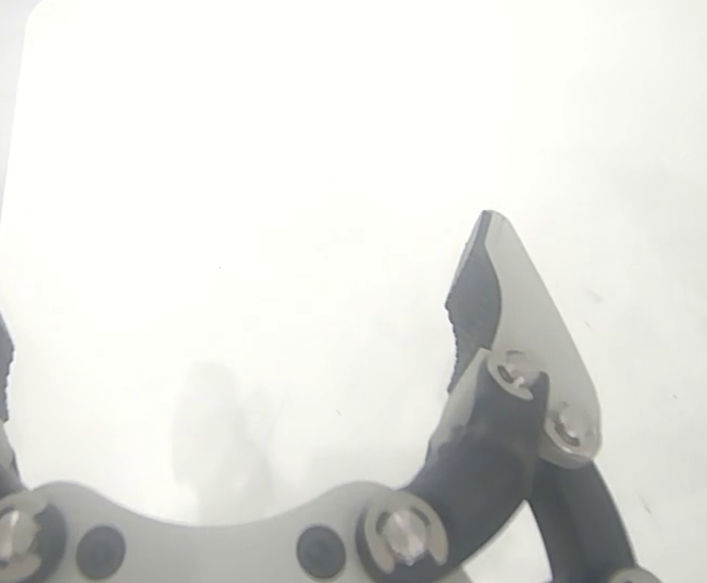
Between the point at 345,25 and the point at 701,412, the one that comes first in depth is the point at 701,412.
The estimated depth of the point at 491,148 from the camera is 317 millimetres.
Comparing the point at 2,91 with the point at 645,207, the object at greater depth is the point at 2,91.
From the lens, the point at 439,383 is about 256 millimetres away.
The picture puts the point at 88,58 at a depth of 326 millimetres.
